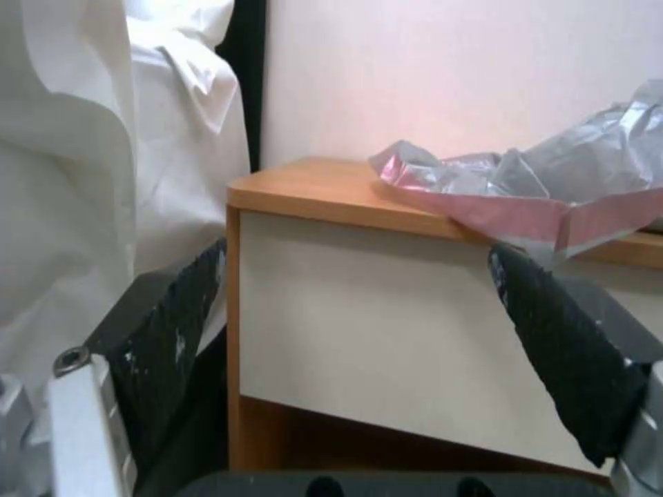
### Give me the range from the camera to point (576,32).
The camera is 50.4 centimeters from point (576,32).

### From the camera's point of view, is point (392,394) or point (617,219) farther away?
I think point (392,394).

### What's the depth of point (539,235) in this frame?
About 21.7 centimeters.

